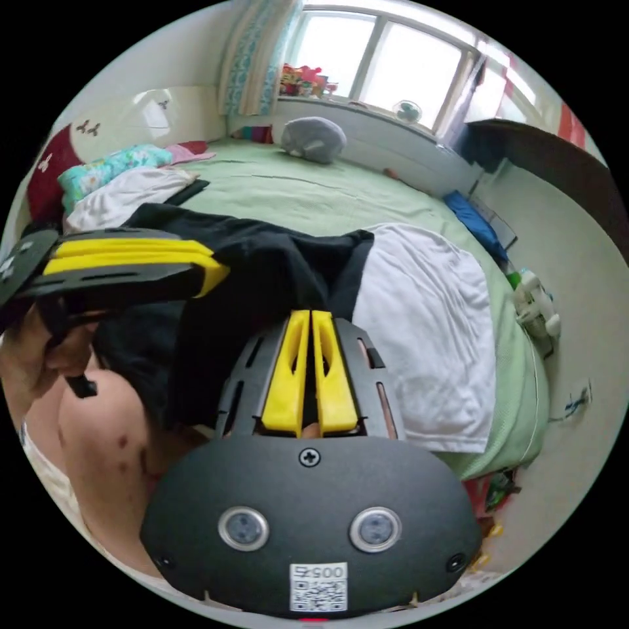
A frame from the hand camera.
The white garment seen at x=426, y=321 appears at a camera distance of 210 mm.
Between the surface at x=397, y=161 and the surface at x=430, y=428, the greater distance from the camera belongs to the surface at x=397, y=161.
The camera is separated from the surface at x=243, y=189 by 462 mm.
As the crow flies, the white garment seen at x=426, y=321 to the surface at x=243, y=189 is 601 mm.
